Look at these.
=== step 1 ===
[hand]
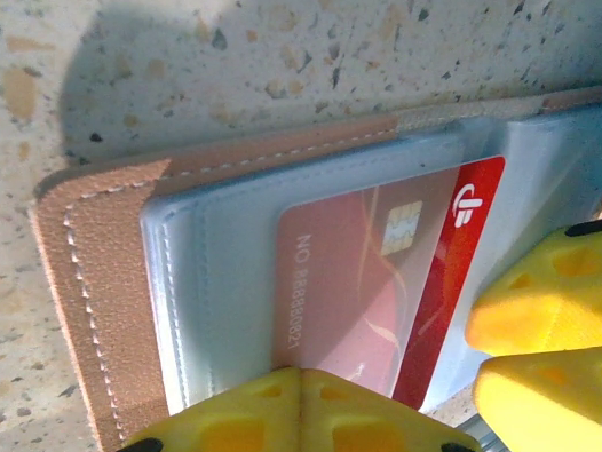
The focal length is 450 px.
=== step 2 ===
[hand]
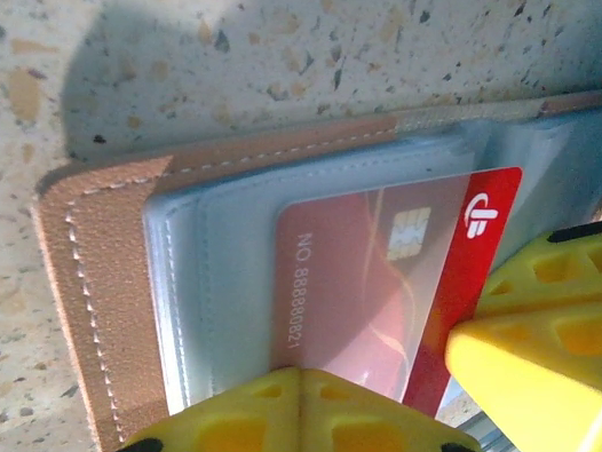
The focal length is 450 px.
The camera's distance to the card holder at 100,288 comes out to six centimetres.
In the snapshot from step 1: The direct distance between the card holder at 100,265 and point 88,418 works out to four centimetres.
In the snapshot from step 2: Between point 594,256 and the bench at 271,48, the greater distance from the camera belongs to point 594,256.
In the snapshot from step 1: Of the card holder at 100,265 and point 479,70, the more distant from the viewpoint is point 479,70.
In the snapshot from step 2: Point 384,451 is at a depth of seven centimetres.
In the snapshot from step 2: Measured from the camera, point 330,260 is eight centimetres away.
